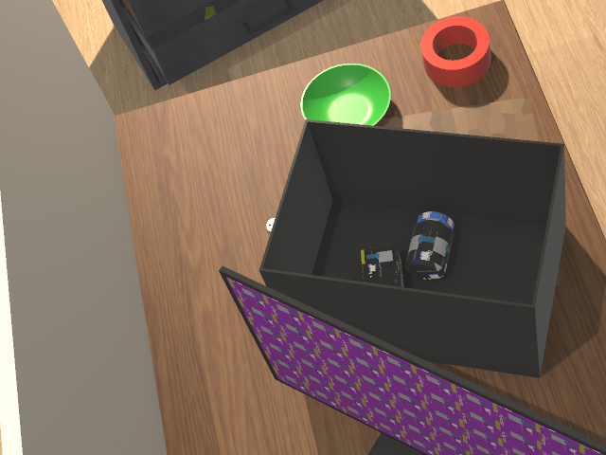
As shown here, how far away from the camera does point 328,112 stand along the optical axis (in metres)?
2.046

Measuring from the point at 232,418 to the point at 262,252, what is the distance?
11.28 inches

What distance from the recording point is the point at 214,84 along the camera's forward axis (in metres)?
2.953

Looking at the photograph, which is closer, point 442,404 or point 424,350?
point 442,404

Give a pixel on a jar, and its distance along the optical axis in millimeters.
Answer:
[430,246], 1799 millimeters

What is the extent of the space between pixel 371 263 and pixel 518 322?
30.0cm

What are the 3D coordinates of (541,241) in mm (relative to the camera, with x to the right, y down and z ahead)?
(367, 21, 1836)

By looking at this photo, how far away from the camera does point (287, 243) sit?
174.6 cm

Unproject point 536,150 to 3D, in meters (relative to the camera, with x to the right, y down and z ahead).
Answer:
(0.330, -0.109, 1.685)

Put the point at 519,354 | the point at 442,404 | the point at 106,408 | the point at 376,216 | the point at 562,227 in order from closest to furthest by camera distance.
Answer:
1. the point at 442,404
2. the point at 106,408
3. the point at 519,354
4. the point at 562,227
5. the point at 376,216

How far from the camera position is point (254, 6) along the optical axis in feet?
8.917

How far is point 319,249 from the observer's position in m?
1.907

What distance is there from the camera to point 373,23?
2.956 m

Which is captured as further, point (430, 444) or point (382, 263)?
point (382, 263)

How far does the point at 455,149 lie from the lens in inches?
68.27

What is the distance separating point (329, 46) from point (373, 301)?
4.625ft

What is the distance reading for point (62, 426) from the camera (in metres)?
1.301

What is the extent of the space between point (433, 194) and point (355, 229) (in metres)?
0.142
